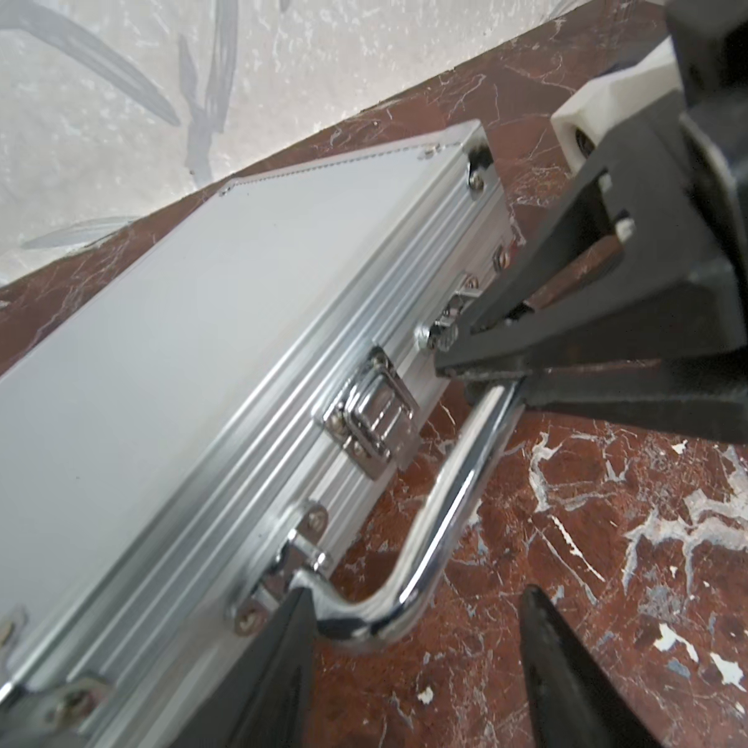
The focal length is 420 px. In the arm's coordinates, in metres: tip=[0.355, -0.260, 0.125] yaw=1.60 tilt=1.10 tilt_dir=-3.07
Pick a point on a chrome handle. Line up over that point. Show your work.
Chrome handle: pixel (466, 493)
Spot straight below the gripper: (415, 609)
Offset right in the picture ≈ 0.013 m
Offset up in the picture ≈ 0.024 m
Picture right, in the arm's axes = (cos(yaw), sin(yaw)) = (cos(1.60), sin(1.60)) = (-0.029, 1.000)
Picture up, in the arm's axes = (-sin(yaw), cos(yaw)) = (-1.000, -0.029)
Move = offset right × picture right + offset up × picture up = 0.013 × (-0.029, 1.000) + 0.024 × (-1.000, -0.029) = (-0.024, 0.012) m
Goal = tip + move = (0.355, -0.260) + (-0.024, 0.012) = (0.331, -0.248) m
Distance to move = √((-0.024)² + 0.012²) = 0.027 m
Already lined up (within 0.02 m)? 0.027 ≥ 0.02, so no
